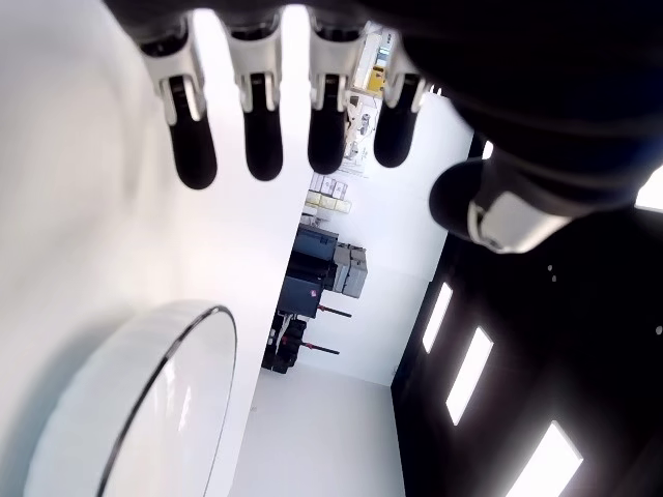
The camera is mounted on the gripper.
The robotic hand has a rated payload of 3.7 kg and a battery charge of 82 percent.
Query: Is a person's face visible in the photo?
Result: No.
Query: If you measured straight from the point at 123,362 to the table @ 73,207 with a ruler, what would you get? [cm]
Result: 4.6 cm
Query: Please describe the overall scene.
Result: A robotic hand with black and light grey fingers extends over a white surface in a brightly lit indoor space. The view is turned on its side, with dark equipment and white walls in the background. Bright rectangular lights are set against a dark ceiling.
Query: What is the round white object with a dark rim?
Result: A bowl or dish.
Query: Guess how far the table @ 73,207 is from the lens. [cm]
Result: 10.3 cm
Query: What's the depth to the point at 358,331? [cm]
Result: 506.8 cm
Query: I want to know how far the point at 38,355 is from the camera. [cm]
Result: 9.7 cm
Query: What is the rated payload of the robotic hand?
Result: The rated payload of the robotic hand is 3.7 kg.
